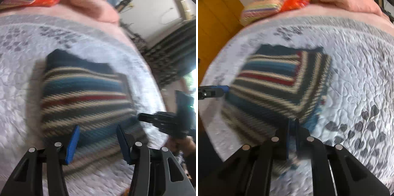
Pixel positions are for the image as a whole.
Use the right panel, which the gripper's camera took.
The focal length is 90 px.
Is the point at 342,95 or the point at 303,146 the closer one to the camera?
the point at 303,146

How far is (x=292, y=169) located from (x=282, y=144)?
0.121 metres

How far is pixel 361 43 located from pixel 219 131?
1.891 ft

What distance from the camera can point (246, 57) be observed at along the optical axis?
1.083 ft

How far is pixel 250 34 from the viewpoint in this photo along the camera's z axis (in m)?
0.464

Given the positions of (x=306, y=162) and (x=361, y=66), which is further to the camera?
(x=361, y=66)

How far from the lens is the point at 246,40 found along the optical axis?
428mm

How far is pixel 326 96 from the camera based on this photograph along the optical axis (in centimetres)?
18.1

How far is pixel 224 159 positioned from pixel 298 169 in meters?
0.236

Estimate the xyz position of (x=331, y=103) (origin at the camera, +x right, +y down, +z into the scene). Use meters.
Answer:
(0.071, 0.012, 0.174)

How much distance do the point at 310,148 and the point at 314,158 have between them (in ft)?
0.048

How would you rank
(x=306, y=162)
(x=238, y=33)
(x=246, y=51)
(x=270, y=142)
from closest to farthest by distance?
(x=270, y=142), (x=306, y=162), (x=246, y=51), (x=238, y=33)

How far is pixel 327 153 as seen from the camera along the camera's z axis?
0.210ft

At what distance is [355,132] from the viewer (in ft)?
0.466

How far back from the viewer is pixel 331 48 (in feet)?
0.754

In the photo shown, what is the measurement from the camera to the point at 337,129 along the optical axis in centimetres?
15.5

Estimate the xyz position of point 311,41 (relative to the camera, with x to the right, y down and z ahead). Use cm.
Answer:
(5.6, -19.0, 26.5)
